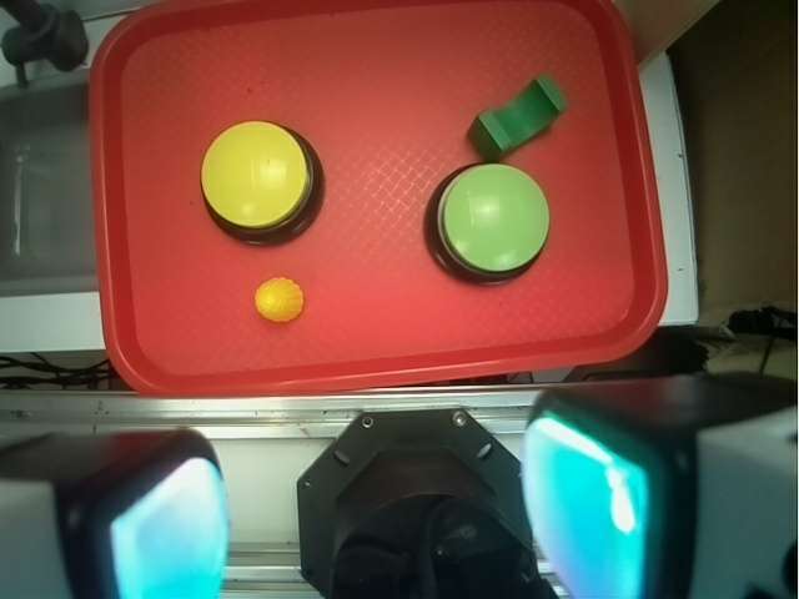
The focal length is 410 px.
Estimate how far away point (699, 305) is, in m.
0.33
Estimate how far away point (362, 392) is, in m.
0.29
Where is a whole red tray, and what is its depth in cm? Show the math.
Pixel: (375, 362)
Endpoints: (93, 201), (654, 184)
Apparent size = sqrt((654 - 93)**2 + (201 - 184)**2) = 561 px
True size ~ 41.7 cm
Distance = focal length * true size / apparent size = 410 * 41.7 / 561 = 30.5 cm
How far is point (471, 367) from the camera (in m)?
0.29
